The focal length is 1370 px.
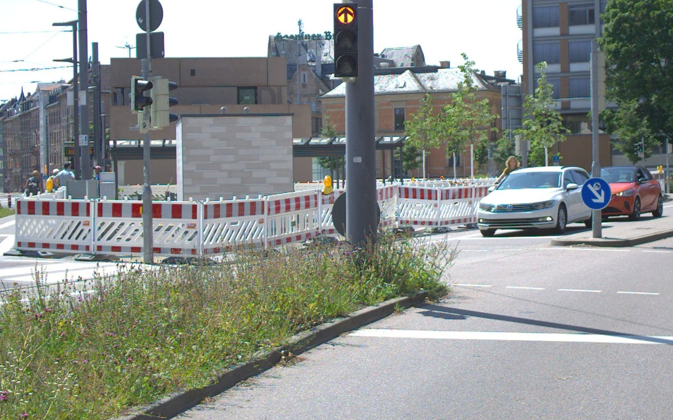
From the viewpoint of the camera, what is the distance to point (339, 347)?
37.6 feet

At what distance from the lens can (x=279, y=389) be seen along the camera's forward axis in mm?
9392

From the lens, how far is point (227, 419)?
828 cm

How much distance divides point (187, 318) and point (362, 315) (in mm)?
2966

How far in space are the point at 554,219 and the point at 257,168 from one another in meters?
8.12

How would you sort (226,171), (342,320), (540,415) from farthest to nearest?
(226,171), (342,320), (540,415)

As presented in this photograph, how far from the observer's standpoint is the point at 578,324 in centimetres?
1319

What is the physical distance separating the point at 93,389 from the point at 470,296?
8.89 m

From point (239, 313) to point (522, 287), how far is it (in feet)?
24.7

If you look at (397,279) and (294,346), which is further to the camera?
(397,279)

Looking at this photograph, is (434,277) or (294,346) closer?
(294,346)

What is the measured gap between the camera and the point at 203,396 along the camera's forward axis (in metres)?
8.50

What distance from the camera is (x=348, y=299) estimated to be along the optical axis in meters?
12.5

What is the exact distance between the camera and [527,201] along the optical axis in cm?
2895

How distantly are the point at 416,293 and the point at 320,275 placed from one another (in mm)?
2800

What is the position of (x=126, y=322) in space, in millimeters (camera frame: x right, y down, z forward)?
(-1346, 716, 8785)

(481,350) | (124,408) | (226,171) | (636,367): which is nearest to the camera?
(124,408)

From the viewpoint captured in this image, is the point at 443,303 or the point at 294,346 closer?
the point at 294,346

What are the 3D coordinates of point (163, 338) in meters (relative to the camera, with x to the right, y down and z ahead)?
(-1.18, 0.88, 9.38)

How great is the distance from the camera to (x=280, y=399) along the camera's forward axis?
9.05 m

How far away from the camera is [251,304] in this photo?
36.1 feet

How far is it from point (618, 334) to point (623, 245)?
39.4 ft

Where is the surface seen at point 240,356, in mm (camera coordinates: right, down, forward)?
(-672, 1018, 9604)
